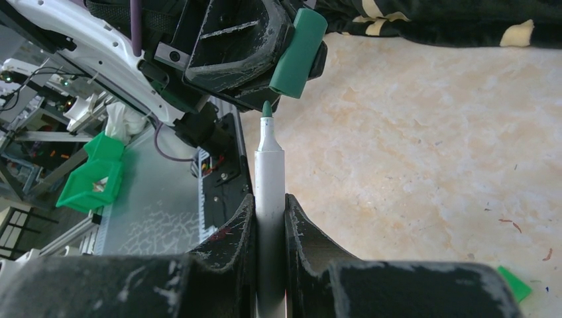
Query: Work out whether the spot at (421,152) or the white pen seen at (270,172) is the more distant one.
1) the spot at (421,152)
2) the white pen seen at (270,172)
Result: 1
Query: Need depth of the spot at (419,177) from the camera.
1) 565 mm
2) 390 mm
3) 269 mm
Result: 2
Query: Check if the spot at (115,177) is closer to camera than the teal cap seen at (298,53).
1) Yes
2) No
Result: 2
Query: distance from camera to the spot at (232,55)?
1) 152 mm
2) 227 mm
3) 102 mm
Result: 1
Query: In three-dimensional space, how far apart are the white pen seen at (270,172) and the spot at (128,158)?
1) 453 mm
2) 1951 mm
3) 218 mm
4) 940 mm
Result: 4
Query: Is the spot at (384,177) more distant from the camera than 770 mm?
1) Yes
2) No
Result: 2
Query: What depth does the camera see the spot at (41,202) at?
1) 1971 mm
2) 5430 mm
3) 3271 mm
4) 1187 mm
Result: 3
